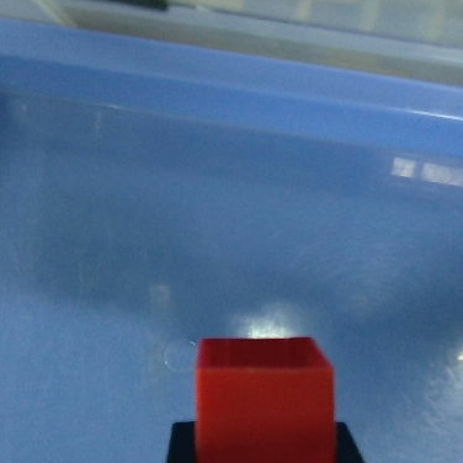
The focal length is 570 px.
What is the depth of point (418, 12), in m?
0.100
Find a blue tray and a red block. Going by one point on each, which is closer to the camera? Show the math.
Blue tray: pixel (90, 202), depth ≈ 26.0 cm
Red block: pixel (265, 420), depth ≈ 13.3 cm
Compare the depths: 13.3 < 26.0
Closer: red block
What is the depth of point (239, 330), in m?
0.266
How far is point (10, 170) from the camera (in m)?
0.259
